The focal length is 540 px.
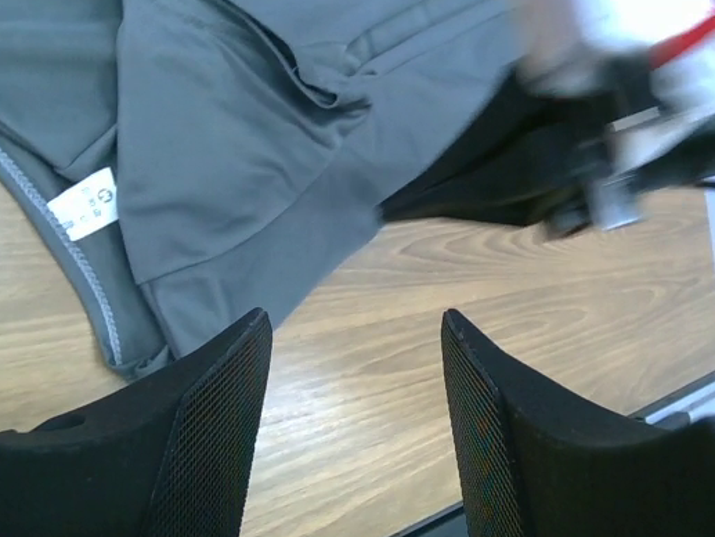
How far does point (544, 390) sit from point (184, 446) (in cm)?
5.8

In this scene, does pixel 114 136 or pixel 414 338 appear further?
pixel 414 338

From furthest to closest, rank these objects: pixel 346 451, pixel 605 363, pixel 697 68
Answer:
1. pixel 605 363
2. pixel 346 451
3. pixel 697 68

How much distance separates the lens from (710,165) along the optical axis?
20.2cm

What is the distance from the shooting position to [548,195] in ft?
0.710

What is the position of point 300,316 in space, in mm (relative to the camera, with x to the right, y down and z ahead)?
(-34, 28, 328)

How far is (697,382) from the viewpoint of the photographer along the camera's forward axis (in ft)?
2.184

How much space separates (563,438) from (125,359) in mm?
248

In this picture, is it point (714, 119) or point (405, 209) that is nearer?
point (714, 119)

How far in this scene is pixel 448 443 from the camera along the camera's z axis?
1.294 feet

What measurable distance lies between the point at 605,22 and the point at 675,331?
619 millimetres

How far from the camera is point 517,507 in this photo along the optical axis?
0.223 ft

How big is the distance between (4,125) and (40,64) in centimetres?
3.5

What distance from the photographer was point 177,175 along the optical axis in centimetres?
28.8

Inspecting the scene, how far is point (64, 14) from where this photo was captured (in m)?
0.261

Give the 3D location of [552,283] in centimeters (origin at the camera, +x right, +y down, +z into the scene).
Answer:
(17.8, 1.3, 48.9)

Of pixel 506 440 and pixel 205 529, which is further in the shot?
pixel 205 529

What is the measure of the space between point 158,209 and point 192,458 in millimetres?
216

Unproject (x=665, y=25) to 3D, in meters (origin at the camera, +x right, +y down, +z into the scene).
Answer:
(0.080, -0.063, 0.135)

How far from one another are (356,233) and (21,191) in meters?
0.187

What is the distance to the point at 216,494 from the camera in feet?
0.330

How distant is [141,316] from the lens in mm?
273

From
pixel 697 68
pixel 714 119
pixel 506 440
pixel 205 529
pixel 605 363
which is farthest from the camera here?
pixel 605 363
